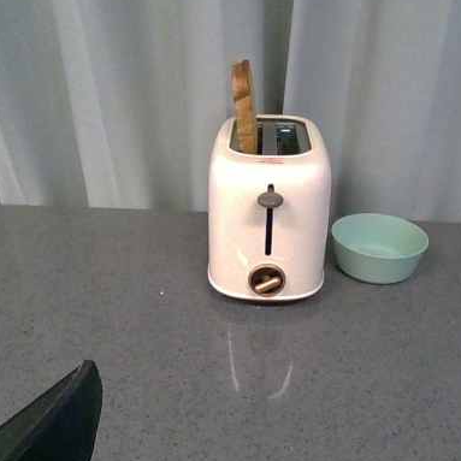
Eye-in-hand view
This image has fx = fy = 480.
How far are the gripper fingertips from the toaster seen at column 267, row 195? The gap is 358 mm.
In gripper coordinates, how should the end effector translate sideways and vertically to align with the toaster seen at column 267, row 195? You'd move 13 mm to the right and 86 mm down.
